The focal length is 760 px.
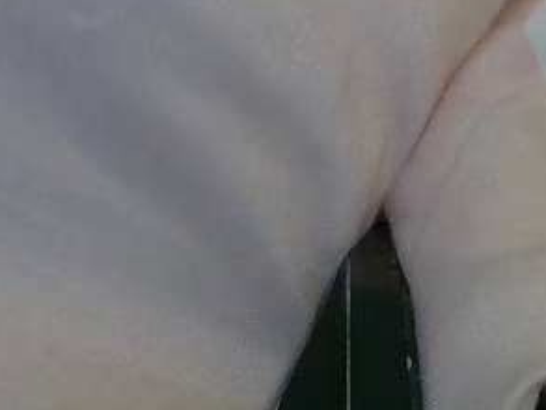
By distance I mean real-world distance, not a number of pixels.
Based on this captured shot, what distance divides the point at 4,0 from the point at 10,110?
0.57 inches

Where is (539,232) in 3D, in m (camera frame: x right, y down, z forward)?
(0.030, 0.003, 0.083)

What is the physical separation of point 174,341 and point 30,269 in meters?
0.02

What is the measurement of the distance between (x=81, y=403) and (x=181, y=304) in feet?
0.05

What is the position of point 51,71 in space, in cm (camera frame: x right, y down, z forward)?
(-2.7, -1.7, 9.6)

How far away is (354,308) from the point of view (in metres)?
0.08

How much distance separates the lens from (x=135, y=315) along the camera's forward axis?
0.09 meters

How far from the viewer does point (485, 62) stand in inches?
4.02

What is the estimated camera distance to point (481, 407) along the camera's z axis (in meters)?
0.07

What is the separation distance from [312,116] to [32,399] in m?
0.04

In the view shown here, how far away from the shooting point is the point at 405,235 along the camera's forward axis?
9.0 cm

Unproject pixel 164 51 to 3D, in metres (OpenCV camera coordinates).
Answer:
(-0.014, -0.019, 0.096)

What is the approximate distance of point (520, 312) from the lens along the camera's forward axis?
0.07m

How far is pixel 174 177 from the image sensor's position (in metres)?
0.09

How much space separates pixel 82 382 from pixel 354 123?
4.3 centimetres

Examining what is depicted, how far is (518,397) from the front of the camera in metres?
0.07

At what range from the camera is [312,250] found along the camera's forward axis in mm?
90
